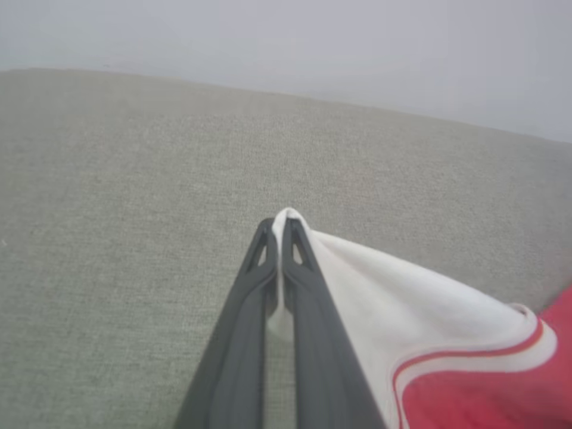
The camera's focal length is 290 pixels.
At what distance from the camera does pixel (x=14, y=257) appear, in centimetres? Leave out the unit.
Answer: 17.7
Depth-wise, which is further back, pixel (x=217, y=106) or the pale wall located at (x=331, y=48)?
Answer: pale wall located at (x=331, y=48)
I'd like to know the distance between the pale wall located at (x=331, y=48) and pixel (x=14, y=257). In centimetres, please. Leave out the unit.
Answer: 49.9
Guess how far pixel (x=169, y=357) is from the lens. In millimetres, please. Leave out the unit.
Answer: 155
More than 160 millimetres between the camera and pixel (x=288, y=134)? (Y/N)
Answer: Y.
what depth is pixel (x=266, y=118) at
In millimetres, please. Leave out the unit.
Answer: 322
